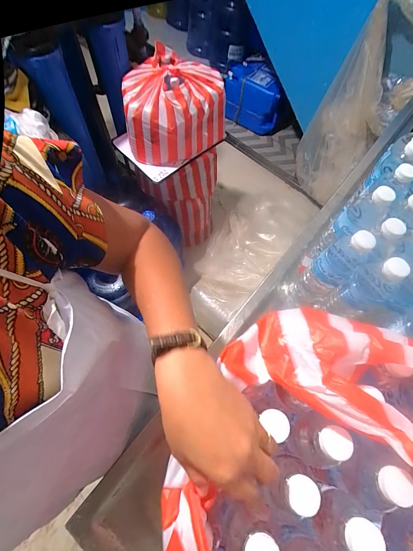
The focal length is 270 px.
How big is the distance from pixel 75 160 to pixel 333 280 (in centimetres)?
41.3

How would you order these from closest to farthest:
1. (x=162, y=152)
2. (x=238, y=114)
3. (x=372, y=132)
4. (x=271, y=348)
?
(x=271, y=348), (x=162, y=152), (x=372, y=132), (x=238, y=114)

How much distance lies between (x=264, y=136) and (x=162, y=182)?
144.0cm

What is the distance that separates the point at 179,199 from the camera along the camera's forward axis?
126.4cm

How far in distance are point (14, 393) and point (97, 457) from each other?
17.0 centimetres

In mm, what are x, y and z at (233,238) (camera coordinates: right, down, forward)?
(130, -182, 1324)

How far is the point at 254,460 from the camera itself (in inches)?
8.89

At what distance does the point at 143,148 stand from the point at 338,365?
0.99 metres

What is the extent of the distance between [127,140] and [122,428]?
1.00 meters

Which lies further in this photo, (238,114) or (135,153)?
(238,114)

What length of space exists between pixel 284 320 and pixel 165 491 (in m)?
0.21

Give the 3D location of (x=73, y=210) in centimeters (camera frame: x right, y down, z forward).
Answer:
(-12.4, -6.0, 25.3)

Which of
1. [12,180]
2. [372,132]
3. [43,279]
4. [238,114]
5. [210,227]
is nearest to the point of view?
[12,180]

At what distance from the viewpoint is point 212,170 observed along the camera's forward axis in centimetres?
121.7

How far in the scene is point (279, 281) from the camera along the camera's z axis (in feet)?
1.97

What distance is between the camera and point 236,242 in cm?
127.1

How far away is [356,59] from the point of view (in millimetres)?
1162

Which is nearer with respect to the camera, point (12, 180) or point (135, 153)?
point (12, 180)

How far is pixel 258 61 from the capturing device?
2.04m

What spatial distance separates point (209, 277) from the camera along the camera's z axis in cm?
116.3

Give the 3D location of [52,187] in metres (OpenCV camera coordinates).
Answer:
(-0.134, -0.076, 0.236)

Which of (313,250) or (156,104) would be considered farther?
(156,104)

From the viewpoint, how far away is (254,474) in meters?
0.23
